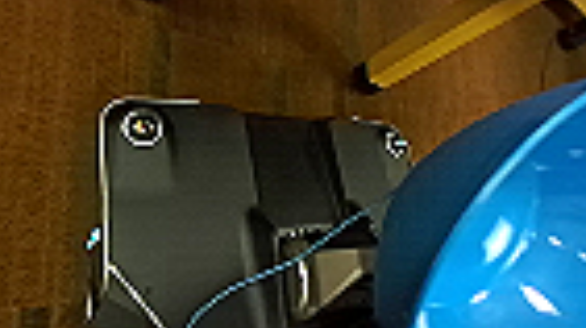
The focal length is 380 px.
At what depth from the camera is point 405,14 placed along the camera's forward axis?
4.829 feet

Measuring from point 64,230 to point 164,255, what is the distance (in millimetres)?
326

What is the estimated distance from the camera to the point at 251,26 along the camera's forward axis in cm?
105.9

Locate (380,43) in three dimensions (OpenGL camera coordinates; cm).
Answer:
(31.5, 43.3, -135.2)

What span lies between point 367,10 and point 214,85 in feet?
2.293

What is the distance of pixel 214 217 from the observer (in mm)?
563

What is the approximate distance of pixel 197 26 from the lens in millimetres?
968

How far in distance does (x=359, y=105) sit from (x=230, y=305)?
2.803 feet

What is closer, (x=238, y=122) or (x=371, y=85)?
(x=238, y=122)

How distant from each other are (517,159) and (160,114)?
1.807 ft

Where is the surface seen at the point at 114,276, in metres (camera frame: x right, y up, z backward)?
(-0.226, -0.143, -0.490)

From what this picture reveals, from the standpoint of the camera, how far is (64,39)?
0.802 m

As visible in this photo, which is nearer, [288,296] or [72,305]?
[288,296]

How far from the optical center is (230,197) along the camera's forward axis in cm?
58.1

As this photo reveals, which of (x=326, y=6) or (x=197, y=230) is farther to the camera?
(x=326, y=6)

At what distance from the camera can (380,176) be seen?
2.687ft

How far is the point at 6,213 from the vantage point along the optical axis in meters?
0.694
